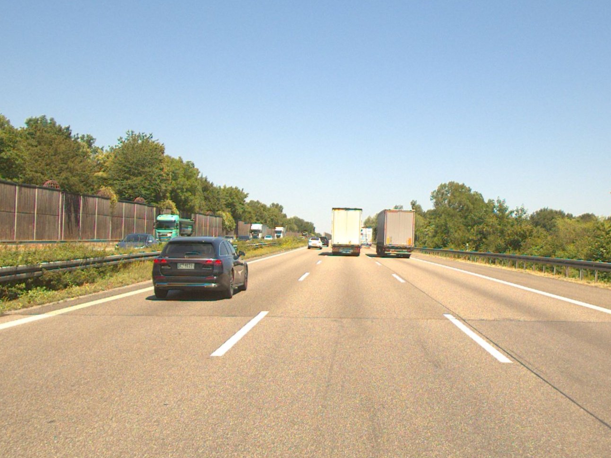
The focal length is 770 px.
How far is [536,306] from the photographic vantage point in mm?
17102

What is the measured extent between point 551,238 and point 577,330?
41992 mm

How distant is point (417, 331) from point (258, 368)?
4.34m

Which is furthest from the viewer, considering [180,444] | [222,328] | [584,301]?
[584,301]

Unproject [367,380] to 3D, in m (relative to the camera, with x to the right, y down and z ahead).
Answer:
(0.67, 1.56, 8.23)

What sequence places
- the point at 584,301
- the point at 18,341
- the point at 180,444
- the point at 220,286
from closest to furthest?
the point at 180,444 → the point at 18,341 → the point at 220,286 → the point at 584,301

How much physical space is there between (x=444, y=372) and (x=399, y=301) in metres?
9.57

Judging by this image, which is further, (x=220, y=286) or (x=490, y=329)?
(x=220, y=286)

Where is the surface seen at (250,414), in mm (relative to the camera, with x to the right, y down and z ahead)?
(-475, 1539, 6721)

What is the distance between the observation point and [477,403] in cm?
718

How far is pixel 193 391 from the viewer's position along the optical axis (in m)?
7.68

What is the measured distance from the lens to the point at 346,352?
10.3 m

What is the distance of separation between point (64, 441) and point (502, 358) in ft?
19.2

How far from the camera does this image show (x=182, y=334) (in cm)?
1201

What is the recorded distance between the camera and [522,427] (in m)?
6.21

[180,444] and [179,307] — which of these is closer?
[180,444]

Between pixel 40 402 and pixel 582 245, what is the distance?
38580 millimetres

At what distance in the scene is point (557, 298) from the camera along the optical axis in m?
19.5

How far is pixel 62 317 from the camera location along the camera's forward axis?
47.6ft

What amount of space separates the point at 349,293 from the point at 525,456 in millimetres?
15239

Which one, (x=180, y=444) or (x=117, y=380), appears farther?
(x=117, y=380)

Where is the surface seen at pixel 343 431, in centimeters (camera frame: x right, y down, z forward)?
(31, 154, 609)

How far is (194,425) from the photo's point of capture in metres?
6.27
